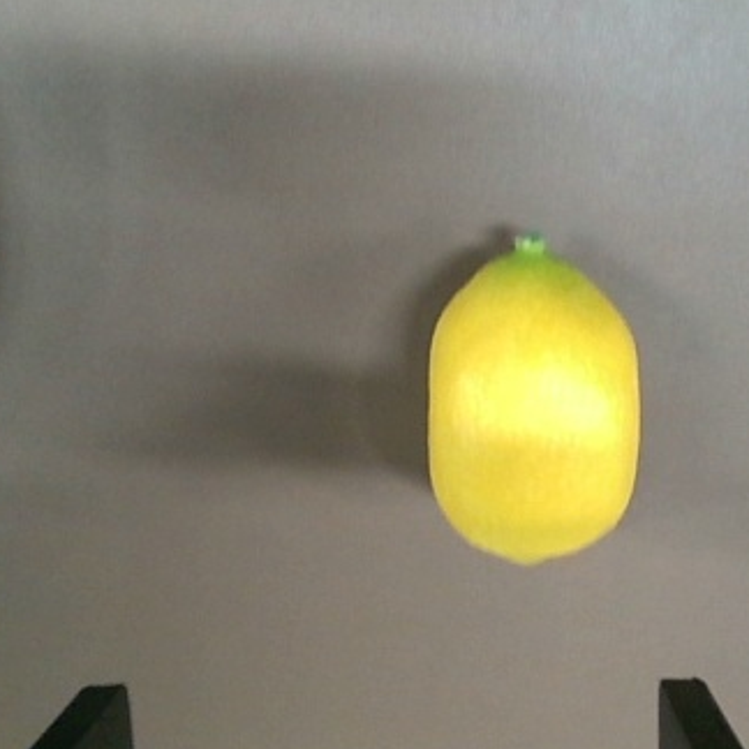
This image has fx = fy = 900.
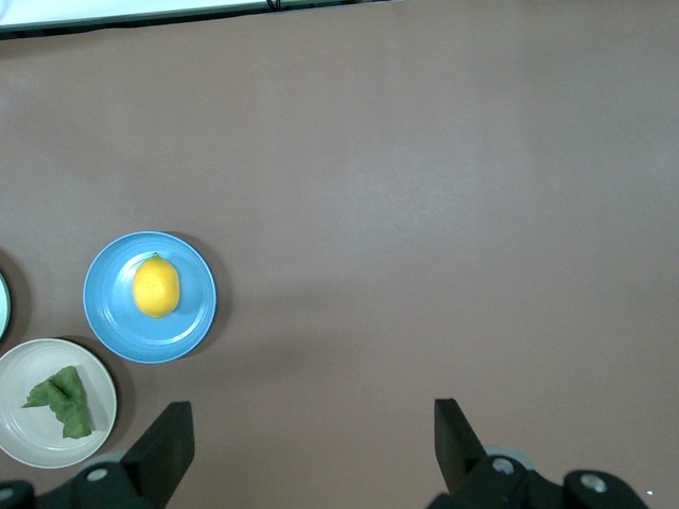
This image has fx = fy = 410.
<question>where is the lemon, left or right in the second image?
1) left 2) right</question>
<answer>1</answer>
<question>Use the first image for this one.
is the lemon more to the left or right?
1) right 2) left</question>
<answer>1</answer>
